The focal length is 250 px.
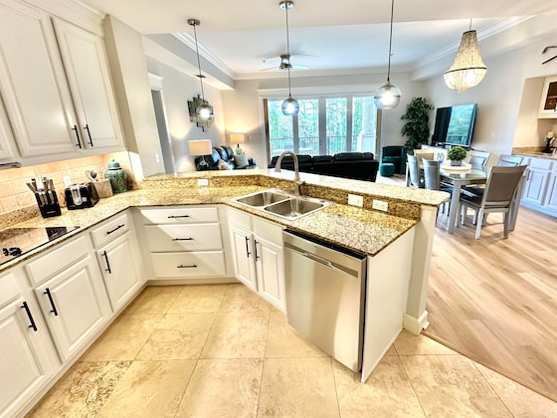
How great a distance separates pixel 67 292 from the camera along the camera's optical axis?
5.42 ft

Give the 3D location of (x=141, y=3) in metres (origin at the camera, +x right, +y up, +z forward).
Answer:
(-1.07, 1.63, 1.95)

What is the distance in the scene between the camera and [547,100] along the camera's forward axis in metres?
3.68

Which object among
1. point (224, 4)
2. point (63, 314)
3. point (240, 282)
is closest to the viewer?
point (63, 314)

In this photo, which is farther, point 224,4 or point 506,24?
point 506,24

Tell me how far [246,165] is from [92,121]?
15.1 feet

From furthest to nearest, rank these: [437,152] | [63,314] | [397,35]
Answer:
[437,152], [397,35], [63,314]

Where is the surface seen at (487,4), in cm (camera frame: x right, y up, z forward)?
(182, 178, 197)

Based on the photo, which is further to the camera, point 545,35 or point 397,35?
point 397,35

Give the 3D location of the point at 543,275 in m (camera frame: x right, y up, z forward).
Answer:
(2.58, -0.64, 2.30)

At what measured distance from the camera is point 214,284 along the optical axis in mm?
2577

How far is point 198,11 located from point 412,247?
100 inches

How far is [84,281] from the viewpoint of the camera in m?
1.78

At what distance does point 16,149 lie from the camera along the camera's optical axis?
1.60m

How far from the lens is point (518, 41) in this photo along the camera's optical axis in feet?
11.2

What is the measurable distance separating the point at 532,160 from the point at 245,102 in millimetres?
6615

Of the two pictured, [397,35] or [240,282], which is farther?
[397,35]

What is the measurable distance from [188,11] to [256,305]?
102 inches

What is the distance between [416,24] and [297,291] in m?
4.37

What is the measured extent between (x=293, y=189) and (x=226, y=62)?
188 inches

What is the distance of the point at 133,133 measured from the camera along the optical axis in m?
2.47

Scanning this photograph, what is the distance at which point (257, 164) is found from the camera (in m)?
7.52

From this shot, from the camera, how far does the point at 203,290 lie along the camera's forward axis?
2.50 m
